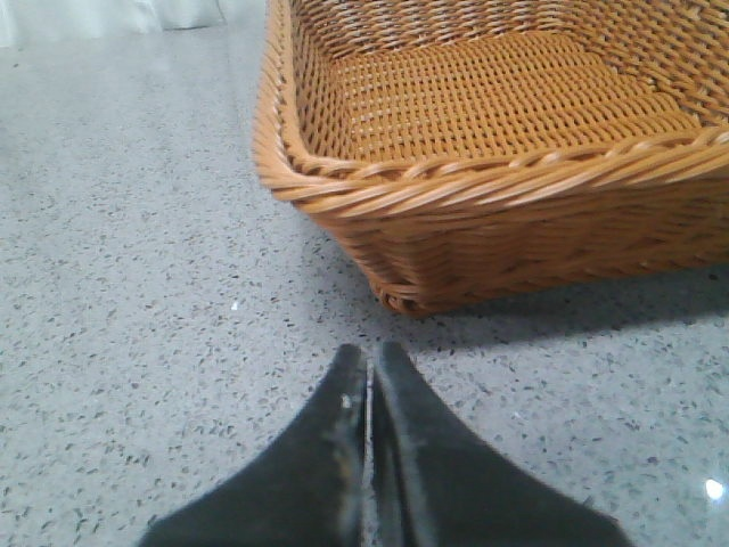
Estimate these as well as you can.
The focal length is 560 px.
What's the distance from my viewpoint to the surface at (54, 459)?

0.163 meters

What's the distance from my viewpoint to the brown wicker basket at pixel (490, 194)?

0.135 meters

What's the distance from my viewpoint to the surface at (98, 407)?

0.177 meters

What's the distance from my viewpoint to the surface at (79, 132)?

0.377 meters

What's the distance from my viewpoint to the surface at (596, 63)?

0.361 meters

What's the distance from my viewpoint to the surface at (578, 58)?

0.365 meters

